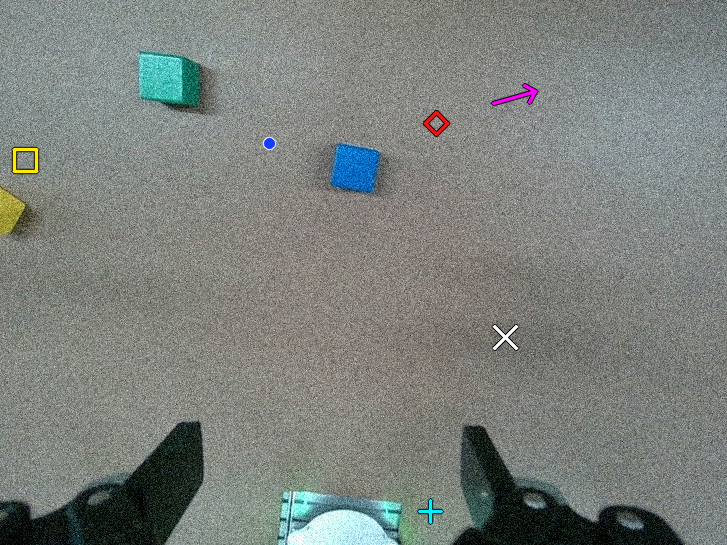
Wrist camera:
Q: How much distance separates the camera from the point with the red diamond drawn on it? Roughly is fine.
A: 55 centimetres
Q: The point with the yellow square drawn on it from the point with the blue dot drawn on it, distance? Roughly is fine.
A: 31 centimetres
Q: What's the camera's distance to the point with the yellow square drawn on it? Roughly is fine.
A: 56 centimetres
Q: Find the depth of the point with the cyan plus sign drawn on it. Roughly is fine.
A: 73 centimetres
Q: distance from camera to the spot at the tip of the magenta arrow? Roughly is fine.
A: 54 centimetres
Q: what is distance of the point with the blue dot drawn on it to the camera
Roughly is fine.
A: 56 centimetres
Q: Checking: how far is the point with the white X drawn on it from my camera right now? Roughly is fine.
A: 64 centimetres
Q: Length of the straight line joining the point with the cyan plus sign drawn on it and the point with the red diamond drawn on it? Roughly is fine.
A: 61 centimetres
